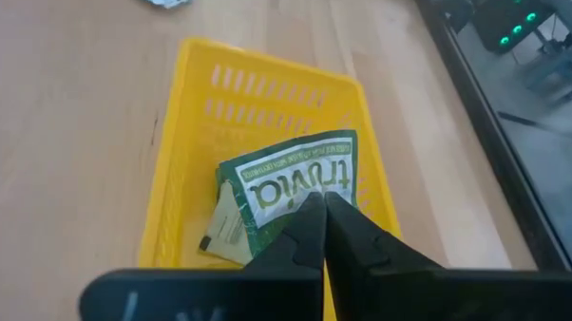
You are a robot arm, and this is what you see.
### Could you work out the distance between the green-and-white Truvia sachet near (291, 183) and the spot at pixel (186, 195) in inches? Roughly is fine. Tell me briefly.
4 inches or so.

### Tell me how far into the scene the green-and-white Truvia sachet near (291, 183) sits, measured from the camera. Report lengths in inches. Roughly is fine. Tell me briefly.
4 inches.

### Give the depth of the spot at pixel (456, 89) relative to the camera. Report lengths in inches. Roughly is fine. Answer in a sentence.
That's 15 inches.

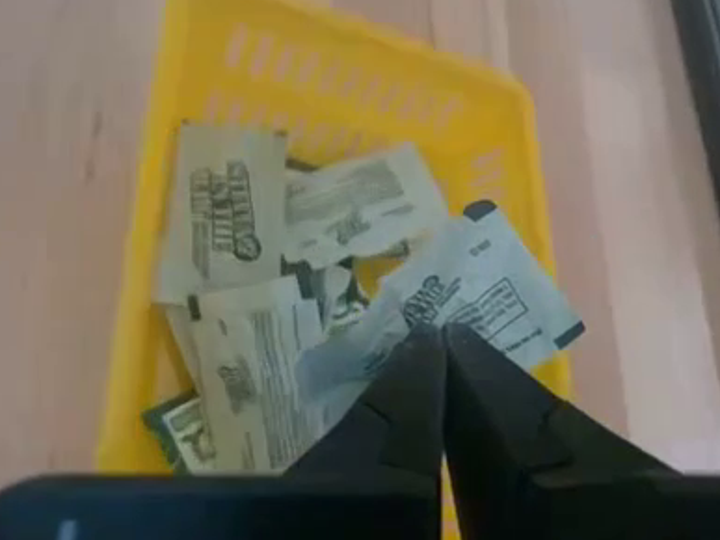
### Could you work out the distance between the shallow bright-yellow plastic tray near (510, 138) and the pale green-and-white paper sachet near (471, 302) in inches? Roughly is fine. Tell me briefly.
4 inches or so.

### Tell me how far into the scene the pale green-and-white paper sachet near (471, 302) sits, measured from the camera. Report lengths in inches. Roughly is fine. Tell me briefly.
5 inches.

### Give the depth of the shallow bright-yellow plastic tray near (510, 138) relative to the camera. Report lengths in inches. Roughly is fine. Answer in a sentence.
That's 8 inches.

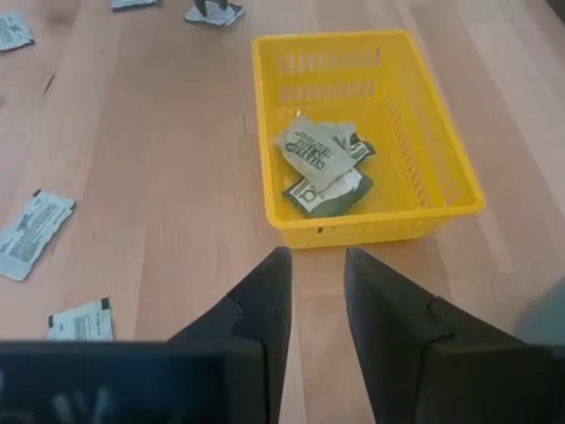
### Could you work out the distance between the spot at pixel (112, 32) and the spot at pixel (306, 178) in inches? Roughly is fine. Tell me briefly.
10 inches or so.

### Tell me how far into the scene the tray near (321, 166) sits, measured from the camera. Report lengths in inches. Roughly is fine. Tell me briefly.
10 inches.

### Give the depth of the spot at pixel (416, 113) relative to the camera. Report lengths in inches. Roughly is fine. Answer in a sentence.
That's 10 inches.

